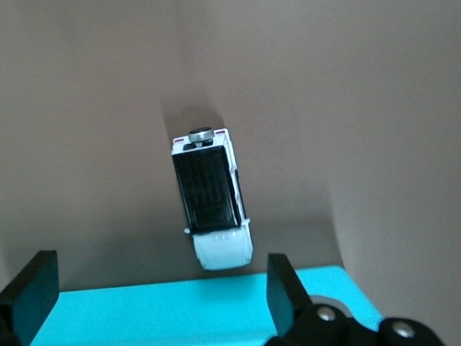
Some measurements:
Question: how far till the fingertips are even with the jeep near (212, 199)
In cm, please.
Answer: Approx. 13 cm.

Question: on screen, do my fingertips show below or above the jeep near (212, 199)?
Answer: In the photo, the fingertips are below the jeep near (212, 199).

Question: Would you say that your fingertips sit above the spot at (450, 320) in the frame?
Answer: Yes.

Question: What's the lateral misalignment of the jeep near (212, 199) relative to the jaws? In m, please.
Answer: That's 0.03 m to the right.

